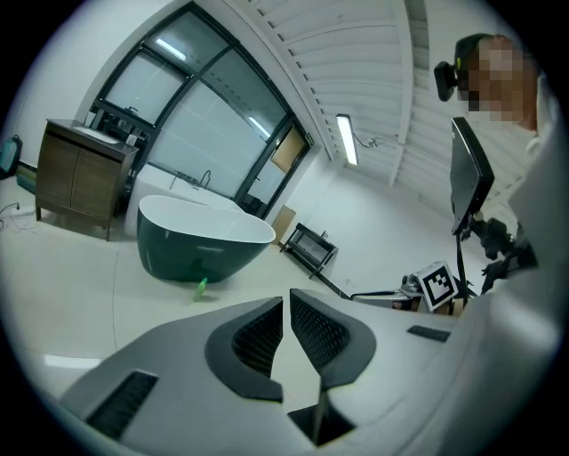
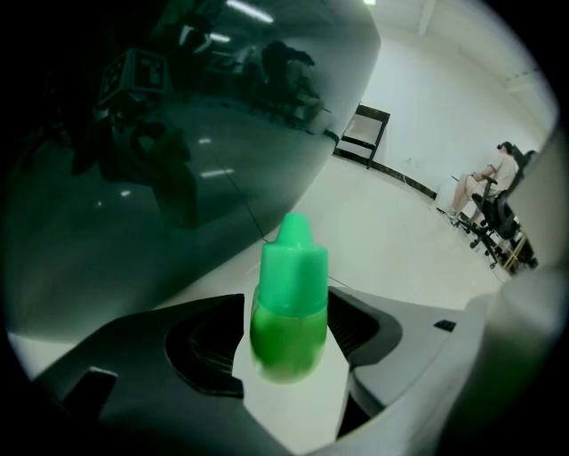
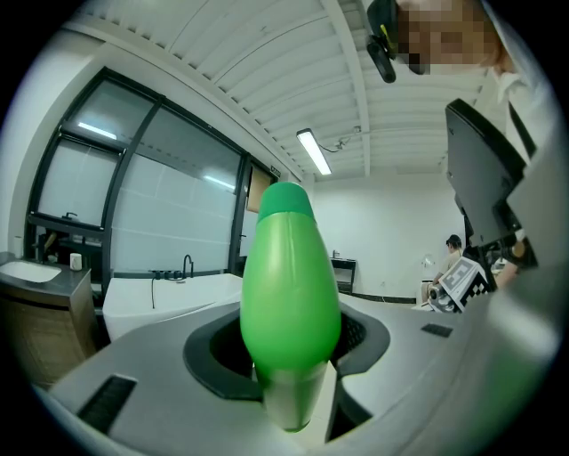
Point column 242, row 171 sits 2.06m from the camera.
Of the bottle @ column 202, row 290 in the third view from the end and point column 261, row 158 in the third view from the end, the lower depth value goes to the bottle @ column 202, row 290 in the third view from the end.
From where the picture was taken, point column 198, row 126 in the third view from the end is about 1.32m away.
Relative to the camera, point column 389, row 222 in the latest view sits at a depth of 2.24m.
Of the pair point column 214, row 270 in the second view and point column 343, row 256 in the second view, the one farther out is point column 343, row 256 in the second view.
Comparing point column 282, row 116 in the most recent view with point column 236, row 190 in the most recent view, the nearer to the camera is point column 282, row 116 in the most recent view.
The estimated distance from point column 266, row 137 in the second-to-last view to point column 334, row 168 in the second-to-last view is 1.15m.
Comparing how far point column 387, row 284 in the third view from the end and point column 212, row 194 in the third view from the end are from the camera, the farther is point column 387, row 284 in the third view from the end.
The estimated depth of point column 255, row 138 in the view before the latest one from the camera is 0.13m.
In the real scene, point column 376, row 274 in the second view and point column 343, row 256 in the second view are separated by 0.10m, point to point.
